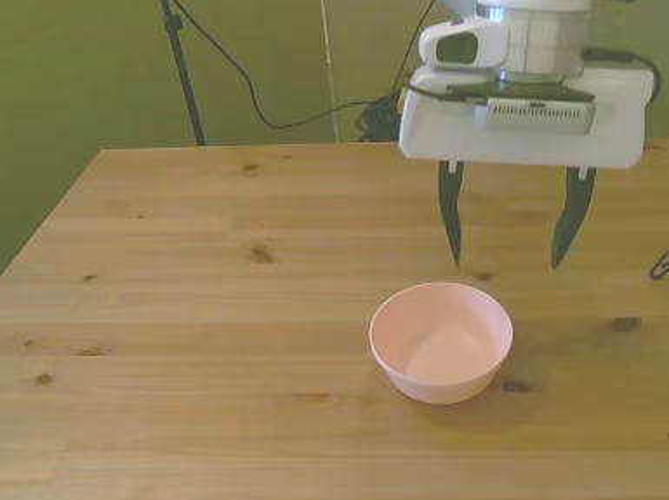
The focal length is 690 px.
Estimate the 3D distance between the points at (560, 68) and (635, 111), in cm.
7.8
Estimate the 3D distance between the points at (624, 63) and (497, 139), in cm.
11.7
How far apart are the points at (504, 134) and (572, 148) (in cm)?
5.6
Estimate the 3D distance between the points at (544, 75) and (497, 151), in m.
0.072
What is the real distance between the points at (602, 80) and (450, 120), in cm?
12.2
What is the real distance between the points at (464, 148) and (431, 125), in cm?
3.3
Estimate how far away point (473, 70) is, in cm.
53.0
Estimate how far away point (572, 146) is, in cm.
55.5
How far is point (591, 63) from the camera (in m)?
0.547
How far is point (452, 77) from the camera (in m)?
0.529
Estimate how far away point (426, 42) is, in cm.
51.9
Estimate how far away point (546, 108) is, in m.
0.548
